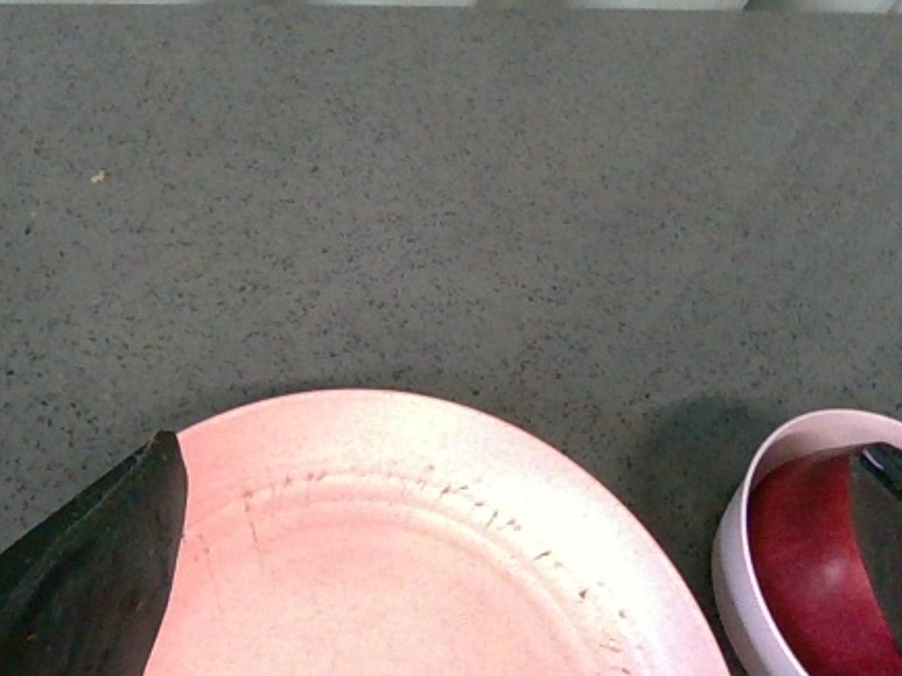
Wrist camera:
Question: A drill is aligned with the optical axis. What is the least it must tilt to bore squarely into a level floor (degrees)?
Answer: 37

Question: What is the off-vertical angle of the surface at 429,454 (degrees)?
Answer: 42

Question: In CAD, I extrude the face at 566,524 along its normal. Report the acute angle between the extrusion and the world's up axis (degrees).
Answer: 53

